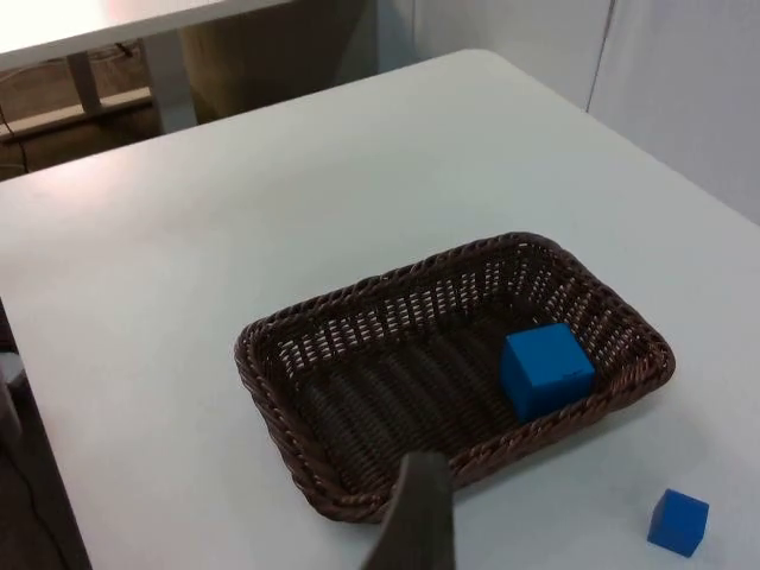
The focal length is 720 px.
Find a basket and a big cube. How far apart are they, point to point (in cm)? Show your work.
Basket: at (272, 393), depth ~ 50.5 cm
Big cube: at (545, 368), depth ~ 52.8 cm
Offset in the image plane ~ 19.6 cm
Depth offset = 52.8 - 50.5 = 2.3 cm
Distance = sqrt(offset in the image plane**2 + depth offset**2) = sqrt(19.6**2 + 2.3**2) = 19.7 cm
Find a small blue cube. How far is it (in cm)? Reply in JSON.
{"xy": [678, 523], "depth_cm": 48.6}
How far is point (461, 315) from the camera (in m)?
0.642
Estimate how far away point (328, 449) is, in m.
0.543
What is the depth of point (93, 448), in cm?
54.9
